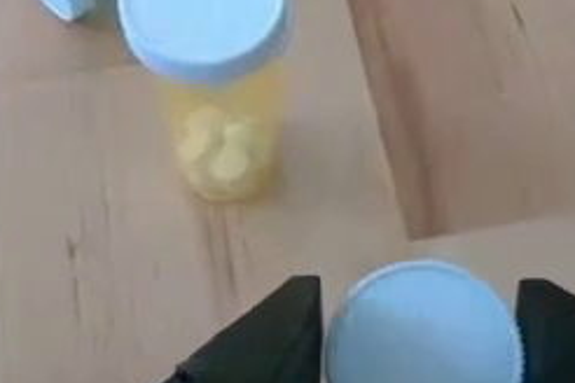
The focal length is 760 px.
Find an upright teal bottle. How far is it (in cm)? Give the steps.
Location: (419, 365)
Endpoints: (326, 367), (522, 367)
Size in the image = 522 − 326 = 196 px
Actual size ≈ 2.4 cm
Depth = focal length × actual size / size in the image = 760 × 2.4 / 196 = 9.3 cm
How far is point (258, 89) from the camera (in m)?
0.131
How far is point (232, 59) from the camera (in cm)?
11.7
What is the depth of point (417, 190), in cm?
18.0
